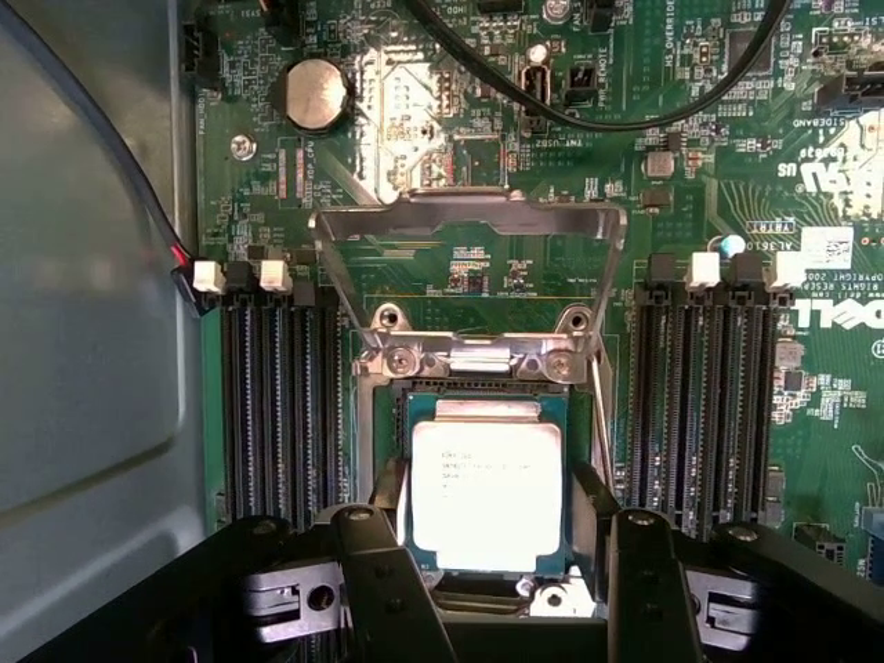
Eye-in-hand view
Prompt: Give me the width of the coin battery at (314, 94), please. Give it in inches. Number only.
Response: 0.8

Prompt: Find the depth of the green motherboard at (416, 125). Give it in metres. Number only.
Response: 0.162

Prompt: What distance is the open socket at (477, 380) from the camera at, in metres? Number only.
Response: 0.160

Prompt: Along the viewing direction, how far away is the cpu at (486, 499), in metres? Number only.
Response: 0.150

